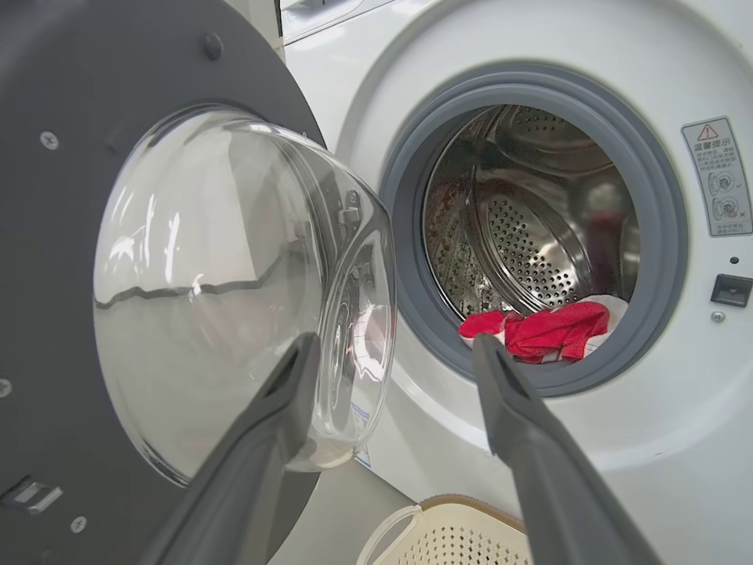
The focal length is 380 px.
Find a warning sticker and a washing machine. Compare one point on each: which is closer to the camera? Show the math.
Warning sticker: at (710, 140), depth ≈ 24.8 cm
Washing machine: at (647, 132), depth ≈ 27.3 cm
Depths: 24.8 < 27.3
Answer: warning sticker
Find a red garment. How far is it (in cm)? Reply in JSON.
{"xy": [553, 330], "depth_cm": 43.5}
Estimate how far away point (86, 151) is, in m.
0.17
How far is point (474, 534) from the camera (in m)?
0.51
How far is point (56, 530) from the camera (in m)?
0.16
